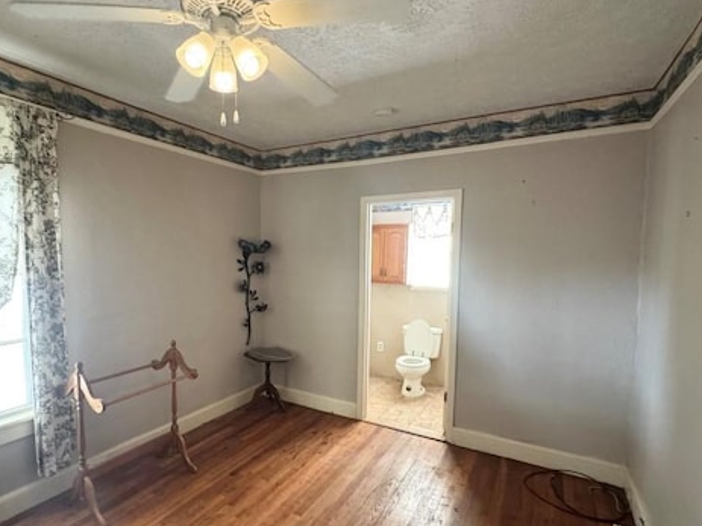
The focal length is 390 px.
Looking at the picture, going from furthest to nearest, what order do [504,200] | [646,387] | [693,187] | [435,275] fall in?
[435,275] → [504,200] → [646,387] → [693,187]

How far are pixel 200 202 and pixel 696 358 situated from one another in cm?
320

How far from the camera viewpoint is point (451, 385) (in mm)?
3194

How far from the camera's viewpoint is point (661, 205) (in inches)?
92.2

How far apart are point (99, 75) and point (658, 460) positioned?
12.0 feet

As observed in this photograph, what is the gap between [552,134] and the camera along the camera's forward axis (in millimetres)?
2923

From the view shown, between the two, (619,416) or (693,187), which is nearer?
(693,187)

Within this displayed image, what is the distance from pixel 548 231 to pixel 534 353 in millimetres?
879

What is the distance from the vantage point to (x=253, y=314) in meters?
3.92

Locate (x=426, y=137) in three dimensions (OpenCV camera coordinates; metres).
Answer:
(0.57, -0.98, 3.29)

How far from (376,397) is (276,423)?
127 cm

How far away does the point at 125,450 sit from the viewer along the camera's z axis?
2.61m

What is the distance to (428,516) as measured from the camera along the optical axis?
229 cm

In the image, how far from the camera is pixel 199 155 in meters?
3.23

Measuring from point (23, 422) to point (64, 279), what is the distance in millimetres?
852

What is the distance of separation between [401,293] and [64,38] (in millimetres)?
3987

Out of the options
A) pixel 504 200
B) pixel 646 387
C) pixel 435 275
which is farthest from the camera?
pixel 435 275

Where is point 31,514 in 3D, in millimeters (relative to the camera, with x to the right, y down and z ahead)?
(-1854, 1458, 1993)

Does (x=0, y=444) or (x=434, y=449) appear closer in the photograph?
(x=0, y=444)

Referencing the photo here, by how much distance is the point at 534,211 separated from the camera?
9.75 feet

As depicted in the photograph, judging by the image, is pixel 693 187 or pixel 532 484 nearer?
pixel 693 187

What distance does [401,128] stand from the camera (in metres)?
3.33

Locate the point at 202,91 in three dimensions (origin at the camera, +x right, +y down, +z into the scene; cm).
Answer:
(-96, -108, 248)
